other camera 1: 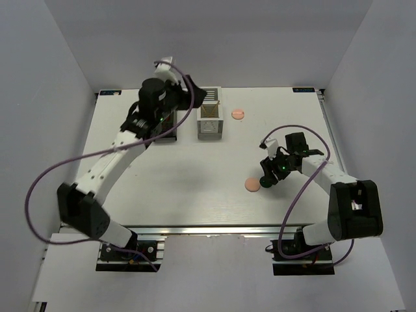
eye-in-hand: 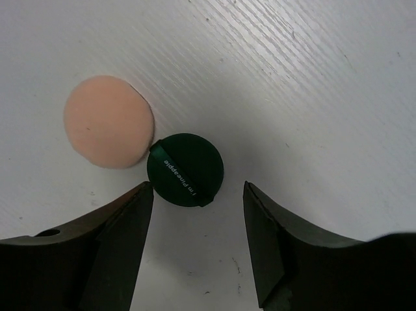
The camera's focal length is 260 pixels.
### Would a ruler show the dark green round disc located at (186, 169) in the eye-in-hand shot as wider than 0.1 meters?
Nope

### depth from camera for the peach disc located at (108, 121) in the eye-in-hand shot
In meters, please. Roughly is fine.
0.16

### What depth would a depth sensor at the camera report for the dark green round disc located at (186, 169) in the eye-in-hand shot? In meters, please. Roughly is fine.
0.17

